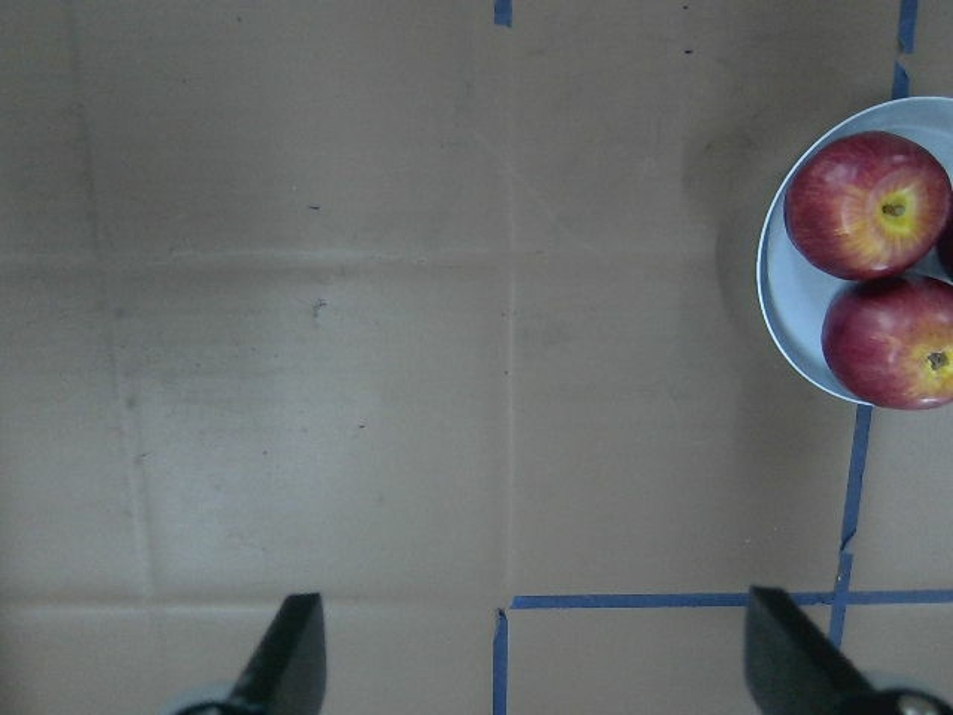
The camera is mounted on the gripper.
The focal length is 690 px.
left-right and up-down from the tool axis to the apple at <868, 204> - right: 18.6 centimeters / up: 11.7 centimeters
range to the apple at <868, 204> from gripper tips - 30.2 centimeters
